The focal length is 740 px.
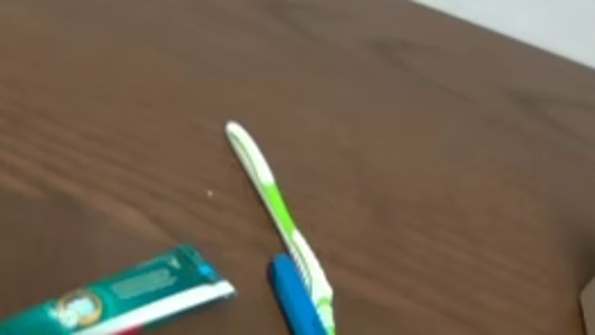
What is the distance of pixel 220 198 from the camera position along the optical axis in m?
0.355

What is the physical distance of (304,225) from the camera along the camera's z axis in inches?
14.22

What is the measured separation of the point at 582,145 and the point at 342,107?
0.603ft

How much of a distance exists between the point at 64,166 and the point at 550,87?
0.392 m

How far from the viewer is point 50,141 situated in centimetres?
34.4

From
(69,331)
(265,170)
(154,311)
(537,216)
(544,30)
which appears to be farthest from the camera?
(544,30)

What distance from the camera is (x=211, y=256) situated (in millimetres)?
325

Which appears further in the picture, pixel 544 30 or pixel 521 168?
pixel 544 30

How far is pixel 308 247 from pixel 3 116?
0.158 metres

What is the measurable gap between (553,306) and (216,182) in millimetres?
181

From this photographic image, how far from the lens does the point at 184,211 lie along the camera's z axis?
1.116 ft

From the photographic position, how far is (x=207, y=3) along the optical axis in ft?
1.608

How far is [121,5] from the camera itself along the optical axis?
0.455m

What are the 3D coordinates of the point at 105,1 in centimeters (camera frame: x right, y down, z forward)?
(-12.1, -10.4, 45.1)

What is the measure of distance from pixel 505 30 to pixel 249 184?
1.111 feet

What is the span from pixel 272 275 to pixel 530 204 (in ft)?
0.634

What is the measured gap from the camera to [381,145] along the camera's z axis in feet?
1.427

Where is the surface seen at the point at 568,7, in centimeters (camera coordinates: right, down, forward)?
(21.9, -13.0, 59.8)

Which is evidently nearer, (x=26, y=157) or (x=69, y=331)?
(x=69, y=331)

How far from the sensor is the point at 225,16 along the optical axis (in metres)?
0.485

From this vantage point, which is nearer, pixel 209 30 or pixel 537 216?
pixel 537 216

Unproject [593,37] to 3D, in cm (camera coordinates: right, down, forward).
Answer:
(24.3, -10.8, 61.1)

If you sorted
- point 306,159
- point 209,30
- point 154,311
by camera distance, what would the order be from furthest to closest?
point 209,30, point 306,159, point 154,311
